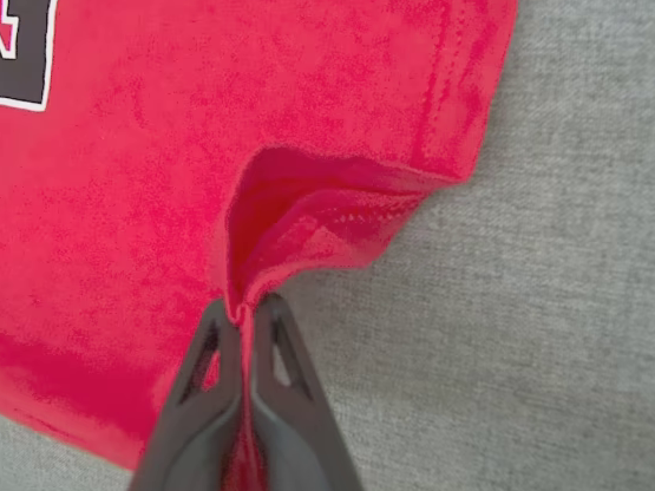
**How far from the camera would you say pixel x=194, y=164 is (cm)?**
About 14.9 centimeters.

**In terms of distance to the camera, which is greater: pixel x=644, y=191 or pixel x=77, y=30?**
Pixel x=77, y=30.

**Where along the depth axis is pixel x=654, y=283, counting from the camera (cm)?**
About 12.5 centimeters.

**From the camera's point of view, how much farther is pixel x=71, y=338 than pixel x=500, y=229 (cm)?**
About 3.3 centimeters.

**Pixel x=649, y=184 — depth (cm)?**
About 12.5 centimeters.

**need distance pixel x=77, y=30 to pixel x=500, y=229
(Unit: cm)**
About 13.2 centimeters.

